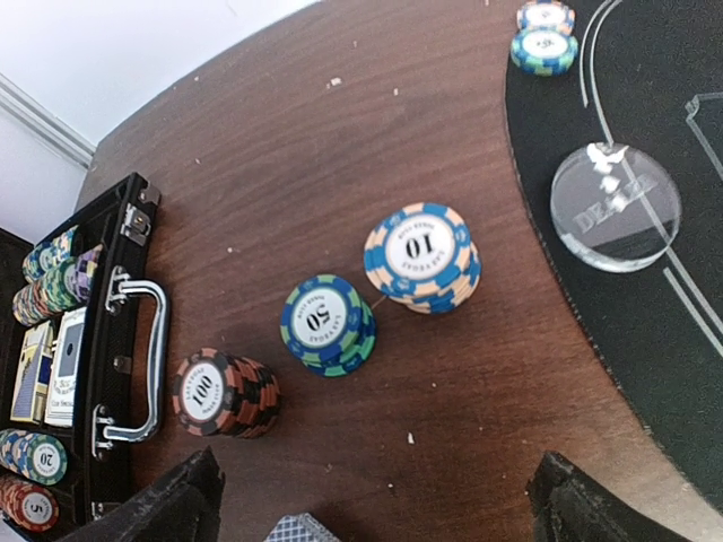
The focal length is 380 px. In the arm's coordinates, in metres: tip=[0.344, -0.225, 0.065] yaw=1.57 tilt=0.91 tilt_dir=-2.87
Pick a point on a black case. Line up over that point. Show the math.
Black case: pixel (116, 220)
Where the gripper would land: (420, 469)
Gap right in the picture ≈ -0.209 m
Gap up in the picture ≈ 0.149 m
Picture right, in the arm's axes = (cos(yaw), sin(yaw)) = (cos(1.57), sin(1.57)) = (0.001, 1.000)
Picture up, in the arm's axes = (-sin(yaw), cos(yaw)) = (-1.000, 0.001)
Move = gap right × picture right + gap up × picture up = -0.209 × (0.001, 1.000) + 0.149 × (-1.000, 0.001) = (-0.149, -0.209) m
Target = tip + move = (0.344, -0.225) + (-0.149, -0.209) = (0.195, -0.434) m
Length of the move = √((-0.149)² + (-0.209)²) = 0.257 m
Lined up already (within 0.02 m)? 0.257 ≥ 0.02, so no
